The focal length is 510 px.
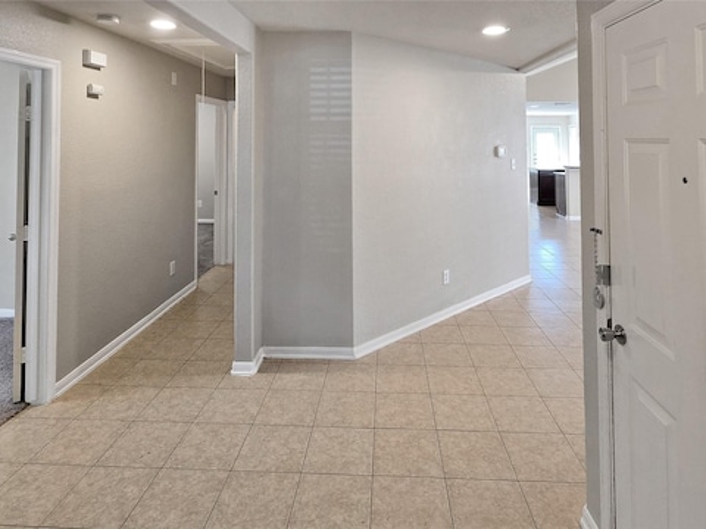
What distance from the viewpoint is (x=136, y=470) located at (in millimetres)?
2352

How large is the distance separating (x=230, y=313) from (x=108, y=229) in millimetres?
1532

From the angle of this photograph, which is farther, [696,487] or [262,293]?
[262,293]

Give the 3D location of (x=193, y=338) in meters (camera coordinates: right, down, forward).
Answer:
(-1.34, 0.62, 4.30)

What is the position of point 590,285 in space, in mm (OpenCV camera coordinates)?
(833, 75, 1766)

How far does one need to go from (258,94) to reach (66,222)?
59.1 inches

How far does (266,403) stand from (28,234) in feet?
5.73

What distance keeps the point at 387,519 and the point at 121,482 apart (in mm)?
1187

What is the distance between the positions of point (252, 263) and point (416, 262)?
146 cm

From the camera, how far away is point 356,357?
149 inches

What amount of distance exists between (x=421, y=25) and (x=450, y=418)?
261cm

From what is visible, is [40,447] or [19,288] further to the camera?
[19,288]

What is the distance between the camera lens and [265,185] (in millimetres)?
3705

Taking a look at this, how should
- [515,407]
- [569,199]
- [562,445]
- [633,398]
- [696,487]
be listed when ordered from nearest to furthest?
[696,487] < [633,398] < [562,445] < [515,407] < [569,199]

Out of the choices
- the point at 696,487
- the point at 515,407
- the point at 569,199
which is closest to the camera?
the point at 696,487

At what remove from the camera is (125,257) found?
4122mm

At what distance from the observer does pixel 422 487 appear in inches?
86.1

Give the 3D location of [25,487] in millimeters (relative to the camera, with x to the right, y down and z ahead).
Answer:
(-1415, 964, 2235)

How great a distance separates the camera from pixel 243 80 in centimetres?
337

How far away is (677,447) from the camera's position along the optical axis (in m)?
1.21

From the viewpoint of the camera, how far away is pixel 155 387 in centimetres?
332

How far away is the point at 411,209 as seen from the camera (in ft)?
13.7

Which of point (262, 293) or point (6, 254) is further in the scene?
point (6, 254)
